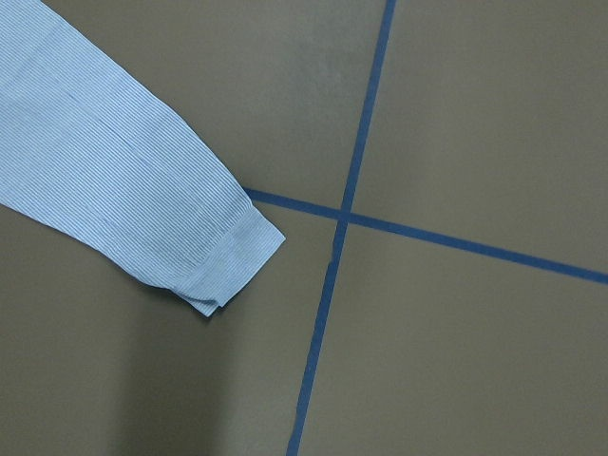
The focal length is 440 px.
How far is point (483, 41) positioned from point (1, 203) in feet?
1.600

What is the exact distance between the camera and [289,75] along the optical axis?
428 millimetres

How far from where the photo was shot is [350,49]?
43.5cm

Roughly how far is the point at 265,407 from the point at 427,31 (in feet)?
1.295

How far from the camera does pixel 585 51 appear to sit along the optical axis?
452 millimetres

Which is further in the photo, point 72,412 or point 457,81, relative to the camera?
point 457,81

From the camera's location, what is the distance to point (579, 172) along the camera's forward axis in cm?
43.6

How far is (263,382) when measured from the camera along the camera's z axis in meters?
0.395

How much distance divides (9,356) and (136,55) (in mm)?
296

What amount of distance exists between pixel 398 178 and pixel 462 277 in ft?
0.368

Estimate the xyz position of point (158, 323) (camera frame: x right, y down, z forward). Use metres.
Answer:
(-0.132, 0.087, 0.396)

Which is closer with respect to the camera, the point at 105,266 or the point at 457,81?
the point at 105,266

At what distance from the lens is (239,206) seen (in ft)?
1.346

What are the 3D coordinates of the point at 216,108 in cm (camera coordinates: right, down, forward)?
(-8.5, -11.3, 42.0)

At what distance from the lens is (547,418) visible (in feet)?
1.337

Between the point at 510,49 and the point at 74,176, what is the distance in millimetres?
444

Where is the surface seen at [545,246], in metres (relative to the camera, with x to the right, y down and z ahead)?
(0.233, 0.019, 0.425)

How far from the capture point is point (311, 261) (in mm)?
409

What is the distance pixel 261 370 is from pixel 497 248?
25.0 cm

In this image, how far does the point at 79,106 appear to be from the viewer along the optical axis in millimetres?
411
